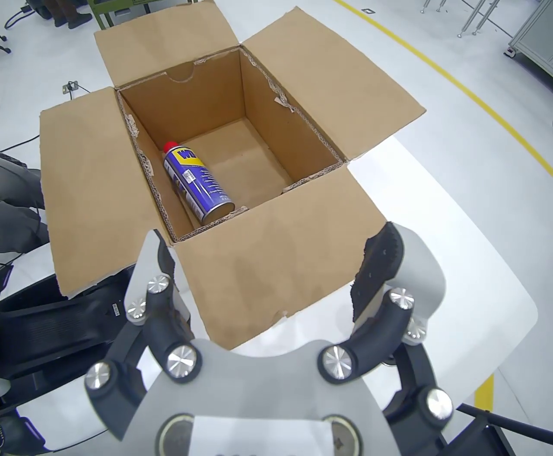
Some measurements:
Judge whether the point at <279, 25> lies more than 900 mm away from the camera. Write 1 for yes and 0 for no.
0
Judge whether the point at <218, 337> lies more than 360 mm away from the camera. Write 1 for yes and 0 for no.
0
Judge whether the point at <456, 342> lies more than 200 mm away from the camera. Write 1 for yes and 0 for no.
1
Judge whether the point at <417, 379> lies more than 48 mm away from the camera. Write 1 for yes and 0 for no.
1
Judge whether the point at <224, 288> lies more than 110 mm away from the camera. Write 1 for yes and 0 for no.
1
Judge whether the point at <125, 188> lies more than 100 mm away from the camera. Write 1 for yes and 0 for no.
1
